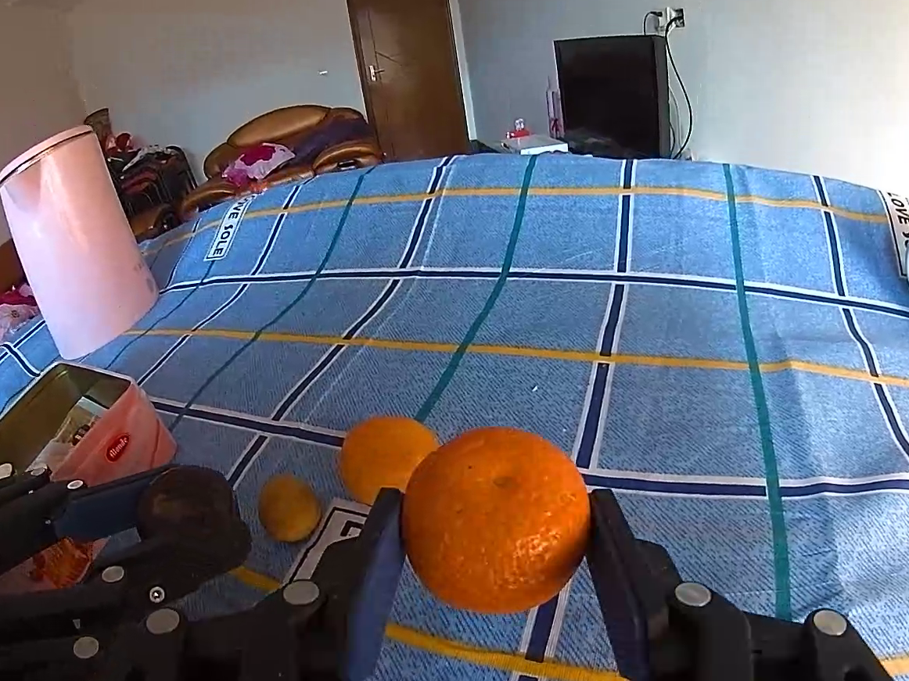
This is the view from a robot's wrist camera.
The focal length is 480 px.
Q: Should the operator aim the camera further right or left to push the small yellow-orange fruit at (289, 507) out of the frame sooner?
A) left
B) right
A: B
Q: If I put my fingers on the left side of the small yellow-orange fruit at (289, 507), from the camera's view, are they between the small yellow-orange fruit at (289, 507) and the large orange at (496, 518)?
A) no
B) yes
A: A
